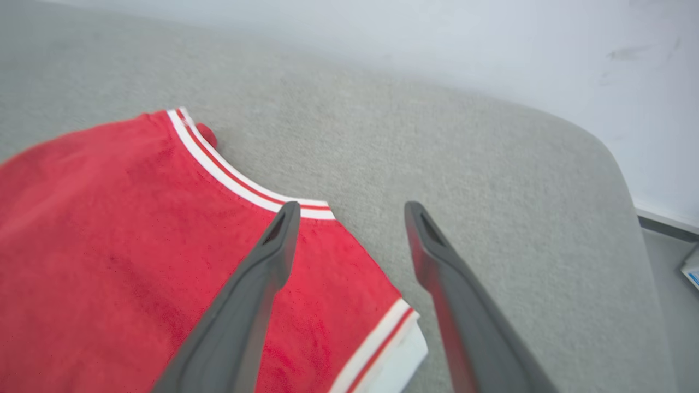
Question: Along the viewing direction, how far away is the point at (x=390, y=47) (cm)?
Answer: approximately 48.6 cm

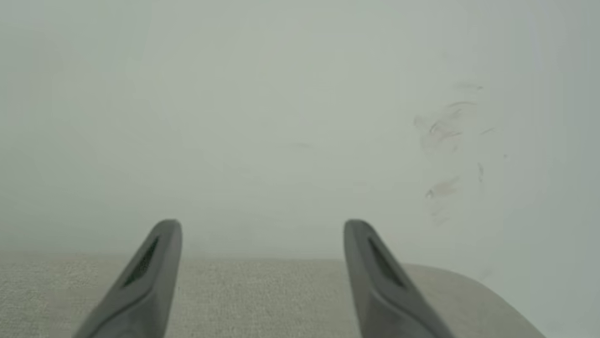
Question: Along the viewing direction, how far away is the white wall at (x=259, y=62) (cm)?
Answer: approximately 51.9 cm

